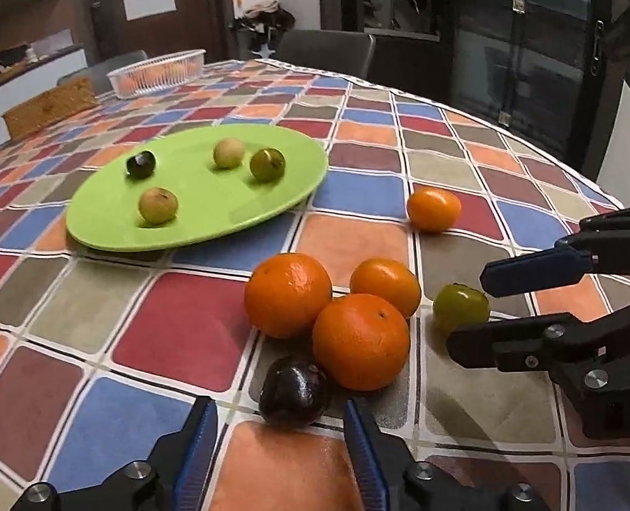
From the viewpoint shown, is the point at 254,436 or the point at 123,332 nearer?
the point at 254,436

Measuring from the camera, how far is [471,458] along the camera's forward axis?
113mm

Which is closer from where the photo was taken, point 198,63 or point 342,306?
point 342,306

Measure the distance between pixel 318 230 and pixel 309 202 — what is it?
0.118 feet

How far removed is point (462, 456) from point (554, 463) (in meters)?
0.049

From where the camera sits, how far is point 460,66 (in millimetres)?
1255

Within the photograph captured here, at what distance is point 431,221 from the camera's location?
21.7cm

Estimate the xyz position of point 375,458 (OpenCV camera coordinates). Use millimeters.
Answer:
(17, 51, 78)

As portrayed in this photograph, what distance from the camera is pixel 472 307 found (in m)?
0.148

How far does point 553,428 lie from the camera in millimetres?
119

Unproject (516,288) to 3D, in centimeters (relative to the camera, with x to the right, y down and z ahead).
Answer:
(10.0, 1.2, 15.2)

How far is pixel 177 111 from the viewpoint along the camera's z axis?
516 mm

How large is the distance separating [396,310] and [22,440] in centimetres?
18.8

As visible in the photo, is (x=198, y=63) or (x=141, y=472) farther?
(x=198, y=63)

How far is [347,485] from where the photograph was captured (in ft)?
0.348

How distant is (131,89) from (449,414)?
0.908 meters

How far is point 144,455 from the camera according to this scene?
110 millimetres

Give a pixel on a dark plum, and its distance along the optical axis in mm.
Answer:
(294, 392), 119 mm
